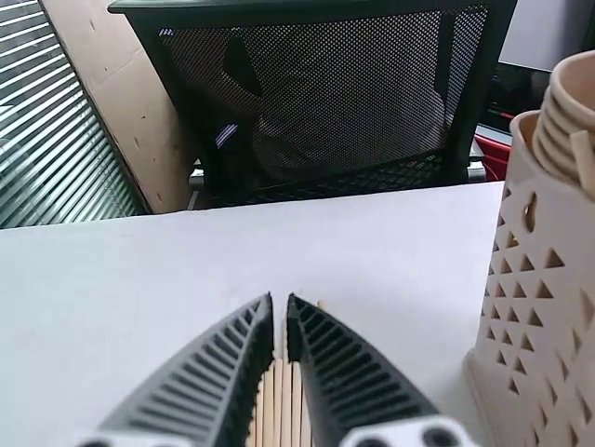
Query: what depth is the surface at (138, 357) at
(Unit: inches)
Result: 11.4 inches.
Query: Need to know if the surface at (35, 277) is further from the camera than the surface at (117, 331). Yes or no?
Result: Yes.
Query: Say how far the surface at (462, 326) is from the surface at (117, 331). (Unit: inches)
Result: 9.6 inches.
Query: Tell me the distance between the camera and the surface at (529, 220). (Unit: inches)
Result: 6.2 inches.
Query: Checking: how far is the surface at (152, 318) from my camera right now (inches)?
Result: 12.4 inches.
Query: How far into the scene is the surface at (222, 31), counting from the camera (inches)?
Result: 19.3 inches.
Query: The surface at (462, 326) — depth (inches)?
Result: 11.4 inches.
